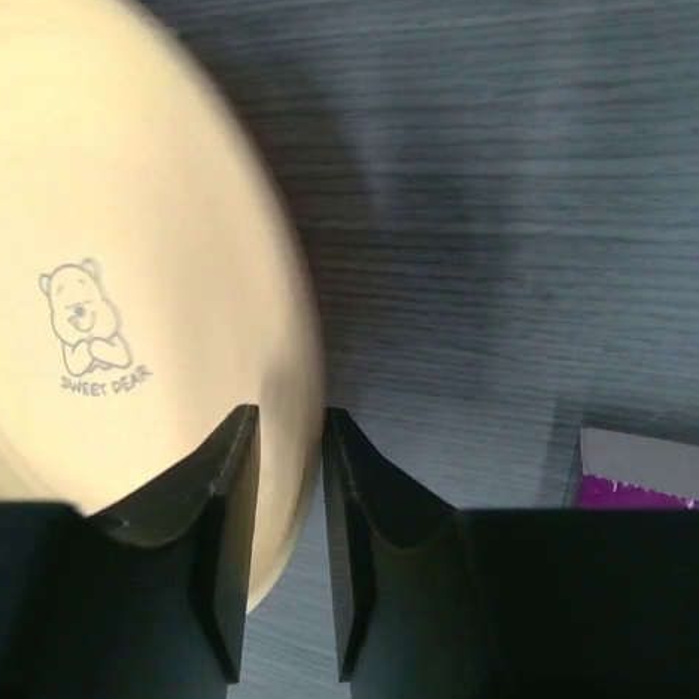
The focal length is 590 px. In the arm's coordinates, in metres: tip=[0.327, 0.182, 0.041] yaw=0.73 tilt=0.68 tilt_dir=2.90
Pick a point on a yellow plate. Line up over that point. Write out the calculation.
Yellow plate: at (73, 277)
Where the gripper would land: (295, 411)
Offset right in the image ≈ -0.080 m
Offset up in the image ≈ 0.027 m
Image right, in the arm's axes = (cos(yaw), sin(yaw)) = (cos(0.73), sin(0.73)) = (0.745, 0.667)
Image up, in the arm's axes = (-sin(yaw), cos(yaw)) = (-0.667, 0.745)
Move = offset right · image right + offset up · image up = -0.080 · (0.745, 0.667) + 0.027 · (-0.667, 0.745) = (-0.078, -0.033) m
New position = tip + move = (0.327, 0.182) + (-0.078, -0.033) = (0.249, 0.149) m
Length of the move = √((-0.078)² + (-0.033)²) = 0.085 m
Already lined up (within 0.02 m)? 0.085 ≥ 0.02, so no
